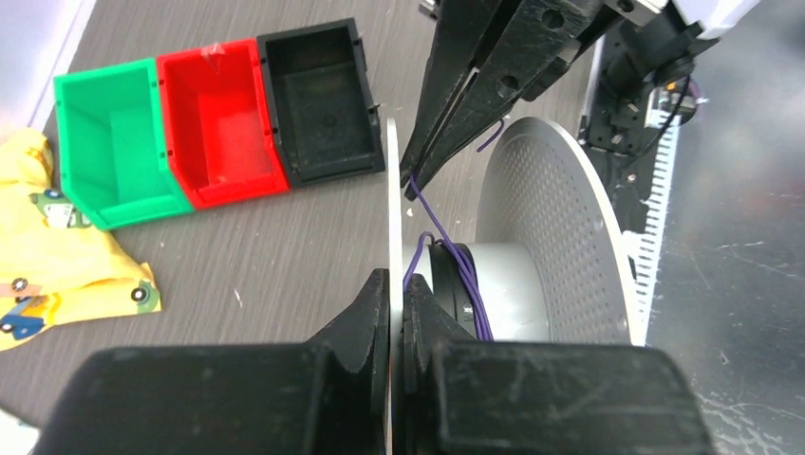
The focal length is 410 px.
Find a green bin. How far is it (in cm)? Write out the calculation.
Position in the image: (121, 187)
Edge pixels: (100, 68), (132, 223)
Apparent span = sqrt((132 - 100)^2 + (223 - 68)^2) = 158 px
Actual span: about 18.6 cm
Distance from the camera = focal length * actual span / apparent span = 410 * 18.6 / 158 = 48.3 cm
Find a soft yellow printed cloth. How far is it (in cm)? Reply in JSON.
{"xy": [74, 280], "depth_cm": 49.5}
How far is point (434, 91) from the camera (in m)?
0.18
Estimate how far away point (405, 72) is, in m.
0.56
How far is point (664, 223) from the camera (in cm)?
52.2
